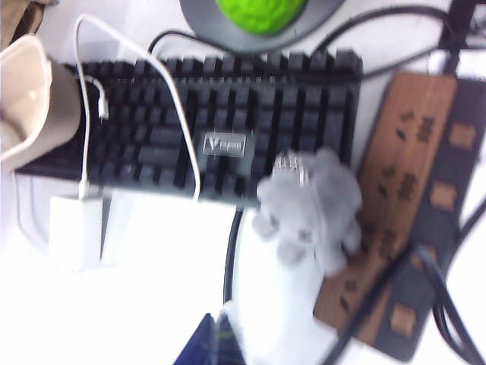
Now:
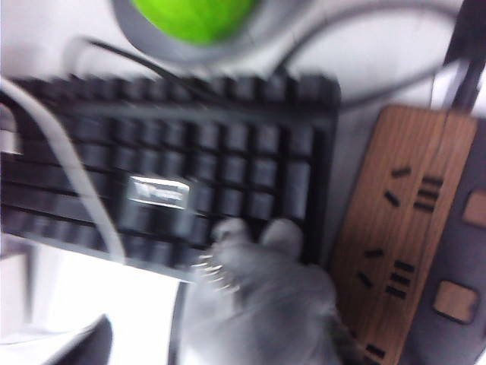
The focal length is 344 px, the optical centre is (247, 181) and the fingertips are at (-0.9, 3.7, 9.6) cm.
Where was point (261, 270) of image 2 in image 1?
[320, 162]
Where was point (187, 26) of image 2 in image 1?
[257, 20]
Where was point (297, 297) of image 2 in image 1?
[342, 178]
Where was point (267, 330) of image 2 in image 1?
[328, 190]
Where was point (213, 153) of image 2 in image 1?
[270, 110]
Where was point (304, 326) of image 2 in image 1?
[349, 193]
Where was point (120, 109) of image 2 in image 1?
[197, 82]
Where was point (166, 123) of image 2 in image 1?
[235, 90]
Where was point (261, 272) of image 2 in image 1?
[320, 163]
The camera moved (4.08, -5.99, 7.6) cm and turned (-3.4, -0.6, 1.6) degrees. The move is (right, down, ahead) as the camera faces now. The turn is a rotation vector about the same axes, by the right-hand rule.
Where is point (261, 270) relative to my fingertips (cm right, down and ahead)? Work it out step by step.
Match in image 1: (320, 162)
Lens distortion: small
Without the rotation = (320, 162) rotated by (3.4, 0.6, -1.6) degrees = (323, 139)
Parallax in y = 139 - 270 = -131 px
Pixels from centre = 139 - 181 = -42 px
Depth = (focal length × move down - pixels from centre × move ahead) / parallax = (344 × (-5.99) - (-42) × 7.6) / (-131) = (-2060.56 - (-319.2)) / (-131) = -1741.36 / (-131) = 13.3 cm
Right of the camera = (x - centre x) × depth / focal length = (261 - 247) × 13.3 / 344 = 0.5 cm
Down from the camera = (y - centre y) × depth / focal length = (270 - 181) × 13.3 / 344 = 3.4 cm
Offset = (right, down, depth) - fingertips = (0.5, 3.4, 13.3) - (-0.9, 3.7, 9.6) = (1.4, -0.3, 3.7) cm
Between the fingers? no
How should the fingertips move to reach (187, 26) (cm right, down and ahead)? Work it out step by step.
Match in image 1: (257, 20)
Lens distortion: small
Without the rotation = (257, 20) rotated by (3.4, 0.6, -1.6) degrees = (256, -6)
Parallax in x = 256 - 187 = 69 px
Pixels from centre = 256 - 247 = 9 px
Depth = (focal length × move right - pixels from centre × move ahead) / parallax = (344 × 4.08 - 9 × 7.6) / 69 = (1403.52 - 68.4) / 69 = 1335.12 / 69 = 19.3 cm
Right of the camera = (x - centre x) × depth / focal length = (187 - 247) × 19.3 / 344 = -3.4 cm
Down from the camera = (y - centre y) × depth / focal length = (26 - 181) × 19.3 / 344 = -8.7 cm
Offset = (right, down, depth) - fingertips = (-3.4, -8.7, 19.3) - (-0.9, 3.7, 9.6) = (-2.5, -12.4, 9.7) cm
Between the fingers? no
